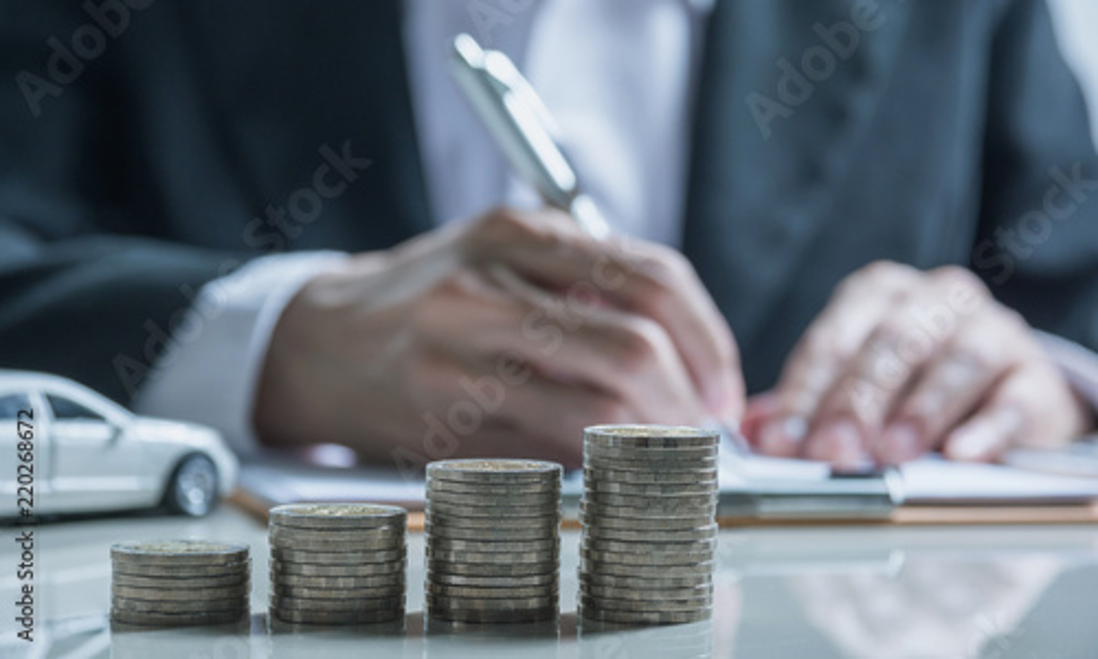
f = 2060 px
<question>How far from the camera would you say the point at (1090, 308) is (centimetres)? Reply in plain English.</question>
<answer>That's 77.2 cm.</answer>
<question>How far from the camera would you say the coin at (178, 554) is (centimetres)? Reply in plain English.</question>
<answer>That's 37.1 cm.</answer>
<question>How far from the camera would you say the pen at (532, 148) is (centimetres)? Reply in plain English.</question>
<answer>That's 53.8 cm.</answer>
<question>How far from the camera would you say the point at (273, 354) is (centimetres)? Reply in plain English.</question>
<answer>That's 58.3 cm.</answer>
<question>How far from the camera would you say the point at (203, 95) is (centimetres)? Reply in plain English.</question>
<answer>That's 72.9 cm.</answer>
